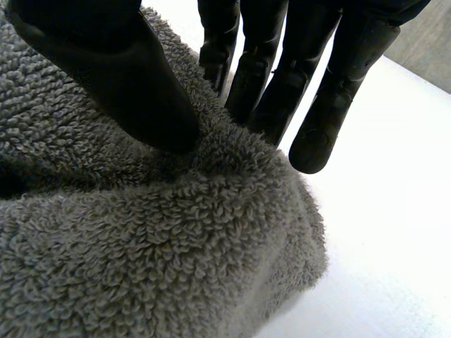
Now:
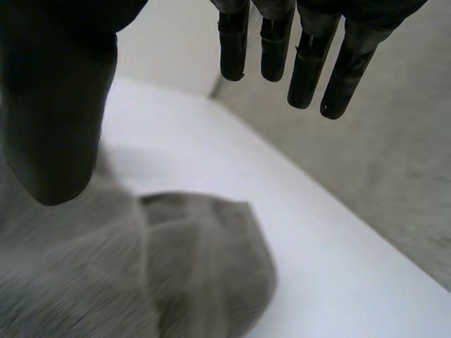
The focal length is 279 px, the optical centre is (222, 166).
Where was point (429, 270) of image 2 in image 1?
out of view
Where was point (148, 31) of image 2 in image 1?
out of view
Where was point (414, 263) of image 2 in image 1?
out of view
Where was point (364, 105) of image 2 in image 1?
out of view
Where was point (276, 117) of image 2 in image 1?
out of view
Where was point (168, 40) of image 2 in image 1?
out of view
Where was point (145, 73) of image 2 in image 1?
out of view
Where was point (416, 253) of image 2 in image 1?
out of view
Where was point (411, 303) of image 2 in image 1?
out of view
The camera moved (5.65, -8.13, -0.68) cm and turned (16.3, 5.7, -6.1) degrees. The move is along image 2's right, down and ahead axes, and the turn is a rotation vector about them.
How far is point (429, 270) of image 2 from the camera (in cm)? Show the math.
Same point in image 1: out of view, so can't triangulate
Depth ≈ 55.1 cm
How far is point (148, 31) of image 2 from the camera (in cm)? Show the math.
Same point in image 1: out of view, so can't triangulate
Depth ≈ 73.0 cm
